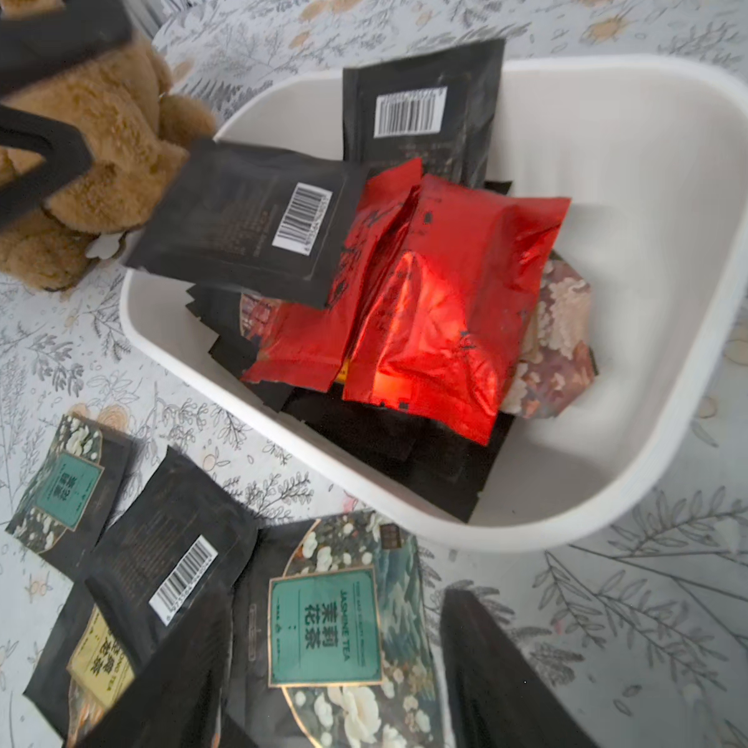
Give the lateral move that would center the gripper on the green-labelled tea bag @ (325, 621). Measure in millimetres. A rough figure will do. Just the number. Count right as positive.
-5
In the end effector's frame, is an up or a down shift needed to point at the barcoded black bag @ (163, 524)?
down
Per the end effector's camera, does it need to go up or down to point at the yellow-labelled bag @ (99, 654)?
down
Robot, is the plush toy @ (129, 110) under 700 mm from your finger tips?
Yes
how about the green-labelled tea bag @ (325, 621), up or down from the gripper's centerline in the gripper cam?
down
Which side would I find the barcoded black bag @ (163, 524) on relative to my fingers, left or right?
left
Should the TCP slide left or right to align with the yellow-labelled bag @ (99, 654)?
left
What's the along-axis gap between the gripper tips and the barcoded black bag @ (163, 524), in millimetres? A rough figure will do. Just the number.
100
